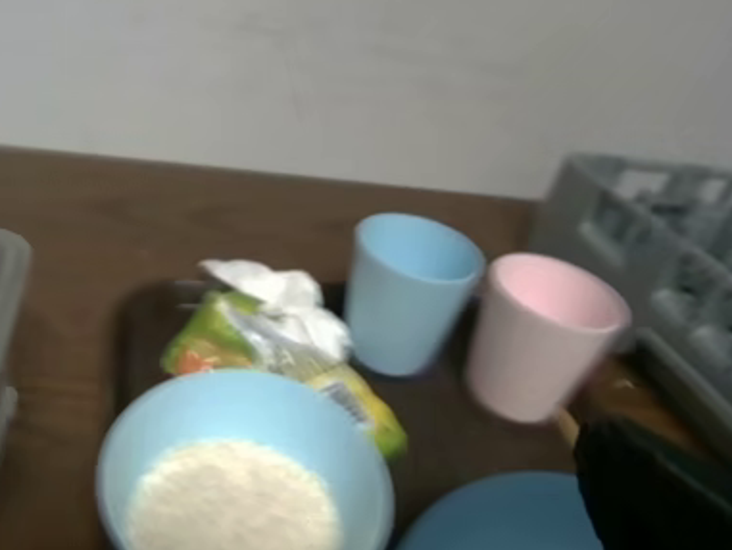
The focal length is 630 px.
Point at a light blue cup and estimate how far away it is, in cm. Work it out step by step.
Location: (417, 256)
Edges: (402, 374), (424, 218)
Apparent size = sqrt((424 - 402)**2 + (374 - 218)**2) = 158 px
Real size ~ 9.9 cm
Distance from the camera = focal length * real size / apparent size = 630 * 9.9 / 158 = 39.5 cm
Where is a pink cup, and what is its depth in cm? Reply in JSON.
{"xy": [527, 360], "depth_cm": 34.7}
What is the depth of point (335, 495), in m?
0.28
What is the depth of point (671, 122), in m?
0.68
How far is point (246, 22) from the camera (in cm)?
56.1
